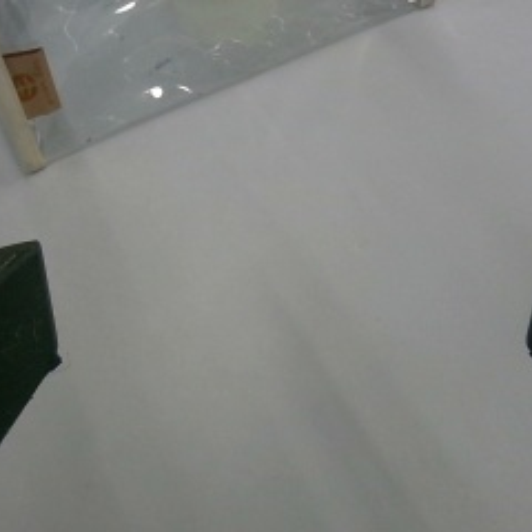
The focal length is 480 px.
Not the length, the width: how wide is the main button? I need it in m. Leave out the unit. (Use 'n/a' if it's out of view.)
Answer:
n/a
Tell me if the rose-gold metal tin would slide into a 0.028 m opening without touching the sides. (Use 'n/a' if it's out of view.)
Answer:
n/a
